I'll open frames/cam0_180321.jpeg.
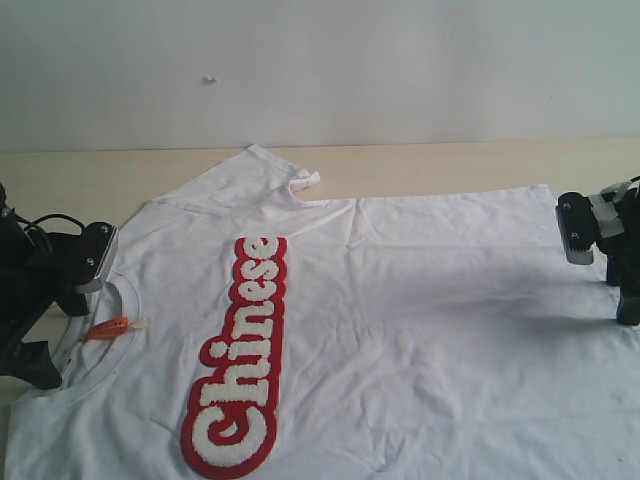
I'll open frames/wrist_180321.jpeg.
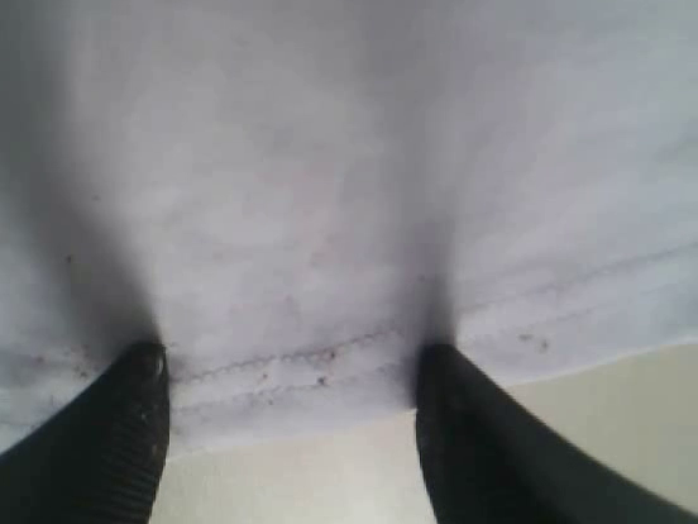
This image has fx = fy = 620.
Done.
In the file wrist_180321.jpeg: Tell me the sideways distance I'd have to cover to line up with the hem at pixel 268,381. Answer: left: 0.4 cm
